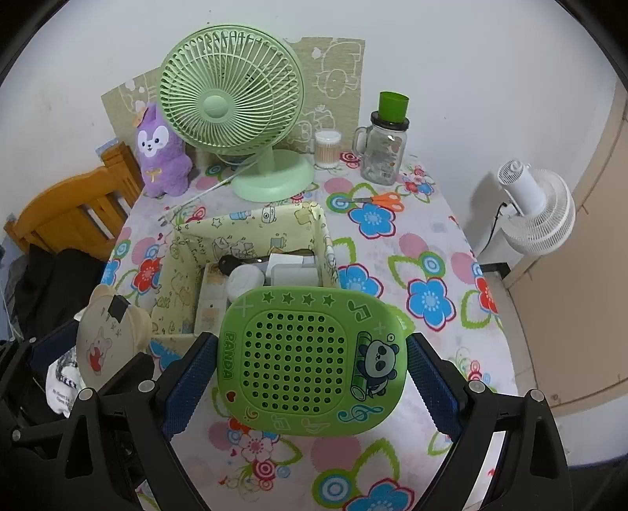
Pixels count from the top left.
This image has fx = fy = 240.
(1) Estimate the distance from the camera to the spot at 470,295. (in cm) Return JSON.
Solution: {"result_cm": 32.0}
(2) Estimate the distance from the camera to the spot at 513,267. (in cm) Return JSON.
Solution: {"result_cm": 110.9}
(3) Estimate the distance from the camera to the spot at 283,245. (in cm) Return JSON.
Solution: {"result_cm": 32.6}
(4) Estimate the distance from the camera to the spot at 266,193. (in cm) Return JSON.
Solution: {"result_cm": 43.2}
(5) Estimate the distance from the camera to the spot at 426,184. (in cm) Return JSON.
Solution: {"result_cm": 46.7}
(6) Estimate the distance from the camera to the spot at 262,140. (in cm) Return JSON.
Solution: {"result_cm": 31.7}
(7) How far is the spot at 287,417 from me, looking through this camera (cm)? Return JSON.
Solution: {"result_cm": 9.6}
